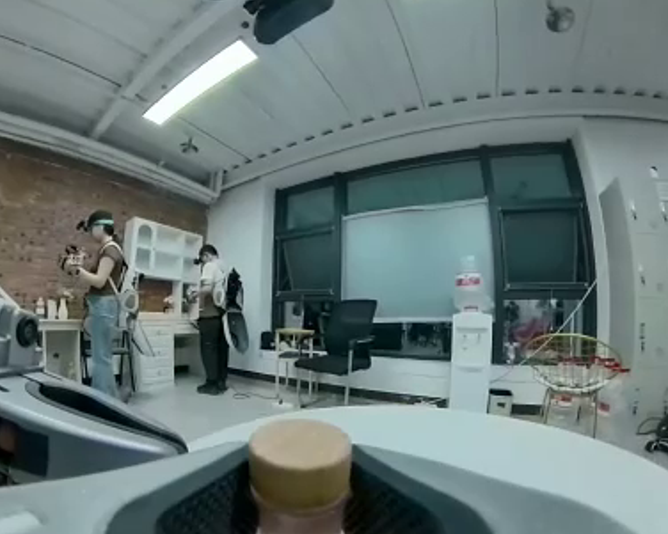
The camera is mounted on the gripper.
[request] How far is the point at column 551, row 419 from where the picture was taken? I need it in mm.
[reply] The depth of the point at column 551, row 419 is 1612 millimeters.
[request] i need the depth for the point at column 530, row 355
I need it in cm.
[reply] The distance from the camera to the point at column 530, row 355 is 215.6 centimeters.
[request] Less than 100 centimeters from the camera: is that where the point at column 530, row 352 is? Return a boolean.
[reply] False
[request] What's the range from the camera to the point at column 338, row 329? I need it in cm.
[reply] The range from the camera to the point at column 338, row 329 is 236.0 centimeters.
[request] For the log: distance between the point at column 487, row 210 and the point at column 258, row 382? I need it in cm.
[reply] The segment joining the point at column 487, row 210 and the point at column 258, row 382 has a length of 310.7 centimeters.
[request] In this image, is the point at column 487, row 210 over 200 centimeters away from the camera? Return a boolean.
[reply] True
